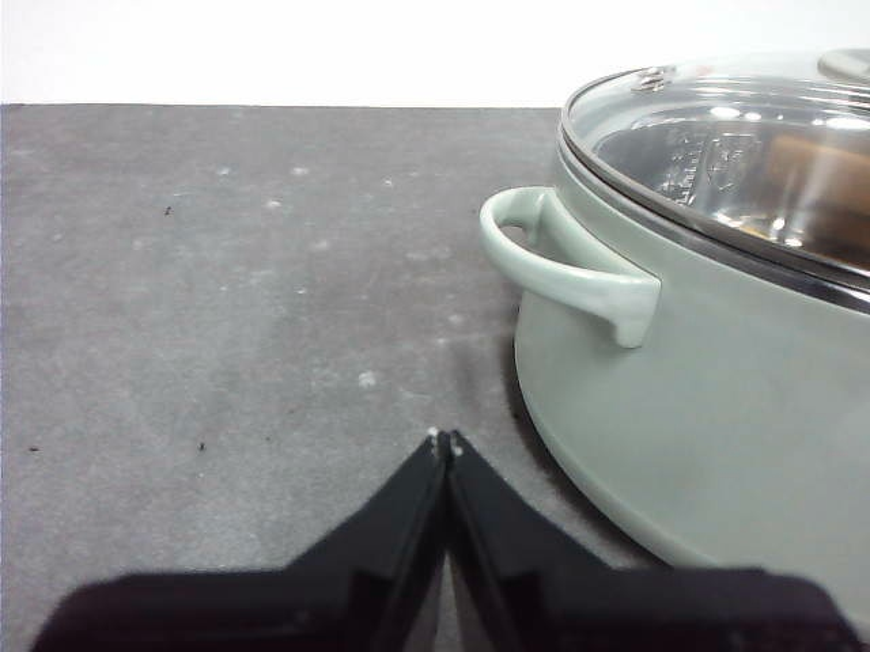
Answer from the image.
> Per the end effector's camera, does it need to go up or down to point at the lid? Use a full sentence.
For the jaws to point directly at the lid, the camera frame direction is up.
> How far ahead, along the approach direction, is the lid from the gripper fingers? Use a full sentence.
The remaining forward travel before the fingers are even with the lid is 22.4 cm.
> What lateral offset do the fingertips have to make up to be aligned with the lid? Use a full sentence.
The TCP must translate sideways to align with the lid, by 16.0 cm to the right.
